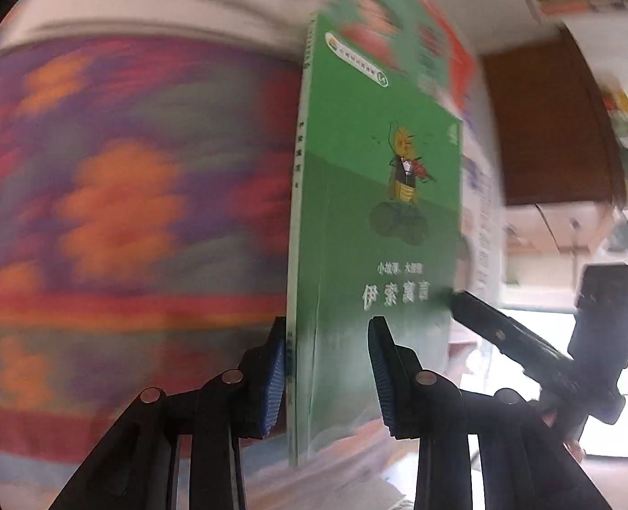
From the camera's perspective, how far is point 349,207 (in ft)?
0.46

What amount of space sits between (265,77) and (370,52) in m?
0.08

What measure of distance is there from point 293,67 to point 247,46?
30 millimetres

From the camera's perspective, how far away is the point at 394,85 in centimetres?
15.7

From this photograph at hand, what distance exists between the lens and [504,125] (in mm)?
385

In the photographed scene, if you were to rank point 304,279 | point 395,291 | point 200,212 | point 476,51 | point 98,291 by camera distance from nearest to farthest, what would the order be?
point 98,291, point 200,212, point 304,279, point 395,291, point 476,51

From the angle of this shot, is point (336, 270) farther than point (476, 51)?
No

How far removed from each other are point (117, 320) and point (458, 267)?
0.853 feet

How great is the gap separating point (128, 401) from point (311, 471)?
0.13m

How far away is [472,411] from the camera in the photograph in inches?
2.46

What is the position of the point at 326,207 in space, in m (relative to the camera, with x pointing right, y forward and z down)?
(0.006, 0.130, -0.023)

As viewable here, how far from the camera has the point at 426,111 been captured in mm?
180

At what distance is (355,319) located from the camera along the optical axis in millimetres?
144

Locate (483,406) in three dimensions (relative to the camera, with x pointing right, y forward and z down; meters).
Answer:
(0.049, 0.062, 0.045)

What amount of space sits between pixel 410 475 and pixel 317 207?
12.79 inches

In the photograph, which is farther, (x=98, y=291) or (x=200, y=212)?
(x=200, y=212)

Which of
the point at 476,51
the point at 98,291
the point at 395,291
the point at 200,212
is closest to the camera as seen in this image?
the point at 98,291

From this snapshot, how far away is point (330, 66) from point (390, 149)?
0.06 meters

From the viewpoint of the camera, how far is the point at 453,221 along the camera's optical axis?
0.682 feet

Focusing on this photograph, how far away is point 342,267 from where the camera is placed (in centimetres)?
13.8

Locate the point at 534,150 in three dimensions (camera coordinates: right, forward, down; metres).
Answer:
(0.378, 0.344, -0.182)

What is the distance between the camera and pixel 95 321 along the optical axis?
0.08m

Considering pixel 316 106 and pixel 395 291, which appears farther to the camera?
pixel 395 291
